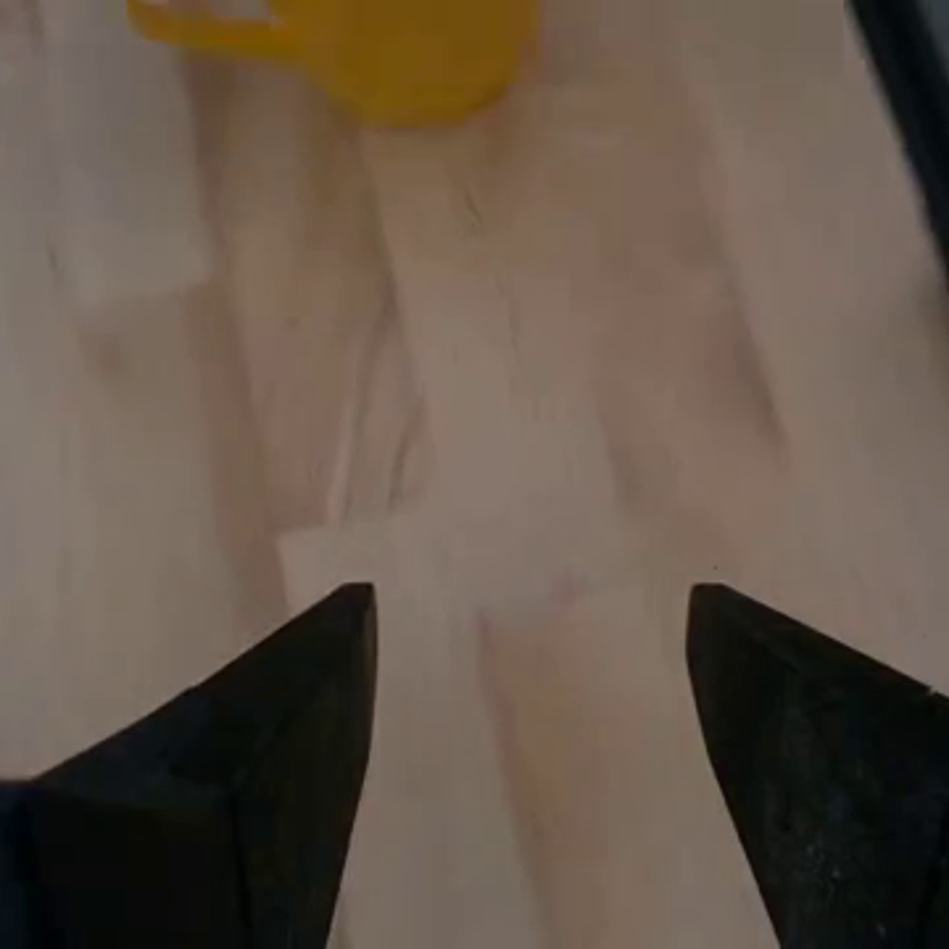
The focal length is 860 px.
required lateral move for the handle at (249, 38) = left
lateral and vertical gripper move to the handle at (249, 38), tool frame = left by 7 centimetres, up by 9 centimetres
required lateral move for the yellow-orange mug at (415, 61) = left
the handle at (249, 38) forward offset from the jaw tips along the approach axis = 15 centimetres
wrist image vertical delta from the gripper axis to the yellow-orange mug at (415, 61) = up by 8 centimetres
